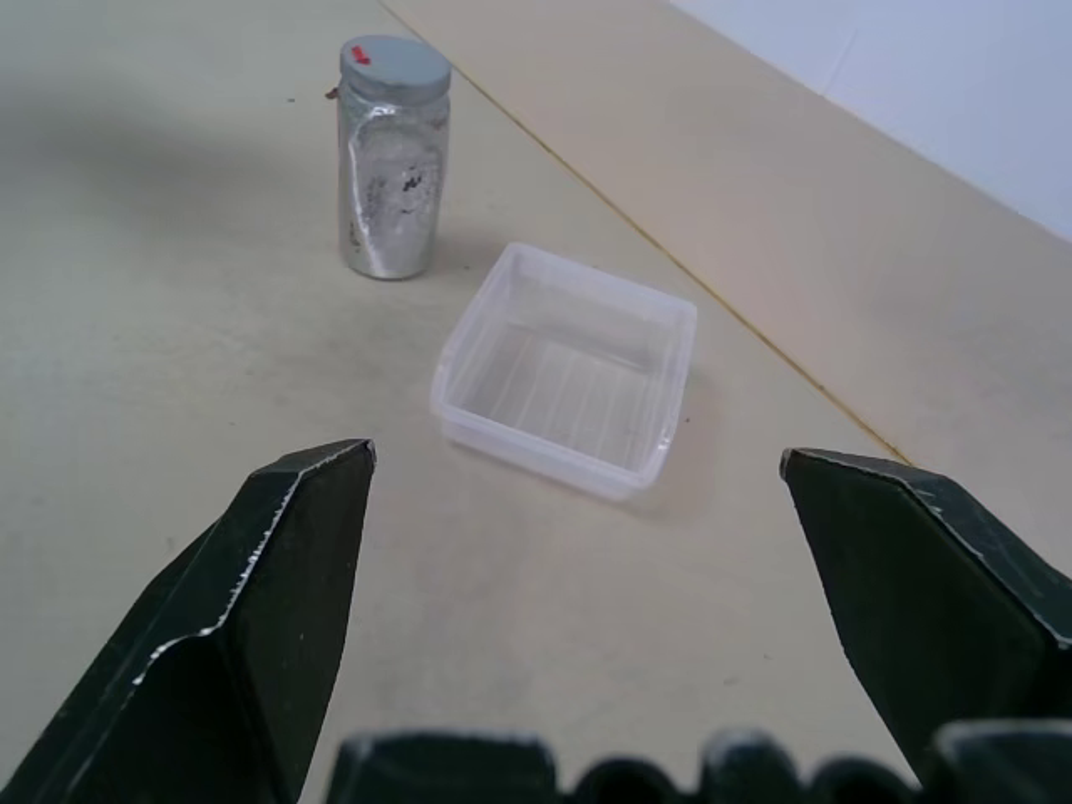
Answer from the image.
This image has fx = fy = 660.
- width of the jar at x=396, y=79?
- Measured across, the jar at x=396, y=79 comes to 49 mm.
- Say the depth of the jar at x=396, y=79.
- Seen from the camera, the jar at x=396, y=79 lies at a depth of 287 mm.
- The jar at x=396, y=79: how long?
- Measured along its longest side, the jar at x=396, y=79 is about 115 mm.
